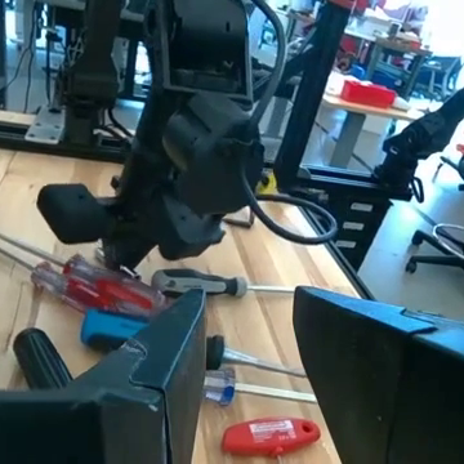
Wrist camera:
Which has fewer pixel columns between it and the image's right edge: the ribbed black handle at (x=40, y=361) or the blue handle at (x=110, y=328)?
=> the blue handle
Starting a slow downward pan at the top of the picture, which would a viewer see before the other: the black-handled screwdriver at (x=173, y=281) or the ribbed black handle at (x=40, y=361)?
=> the black-handled screwdriver
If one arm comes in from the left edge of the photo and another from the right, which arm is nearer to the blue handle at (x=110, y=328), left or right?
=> left
